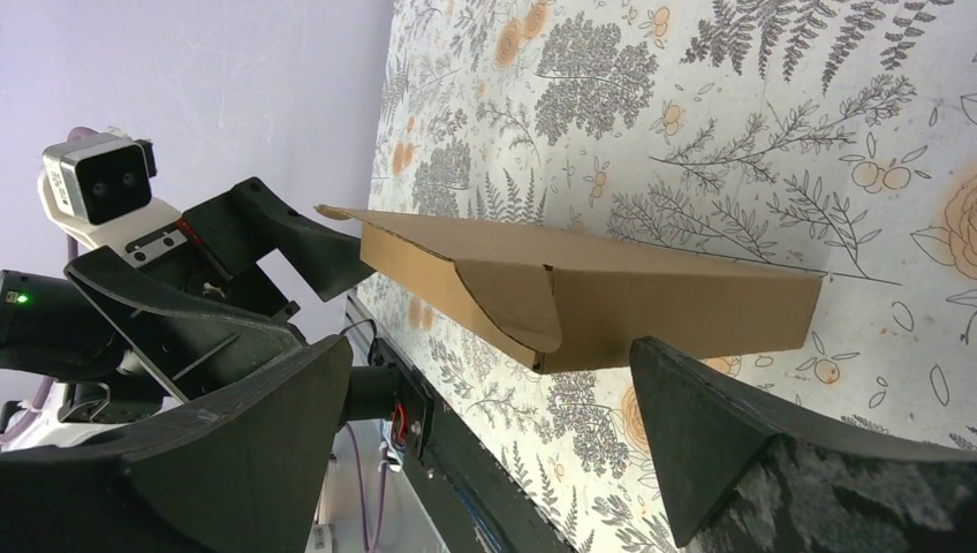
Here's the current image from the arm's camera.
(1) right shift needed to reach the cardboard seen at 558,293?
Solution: Yes
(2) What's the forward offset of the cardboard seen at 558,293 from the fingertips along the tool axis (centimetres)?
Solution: 0.8
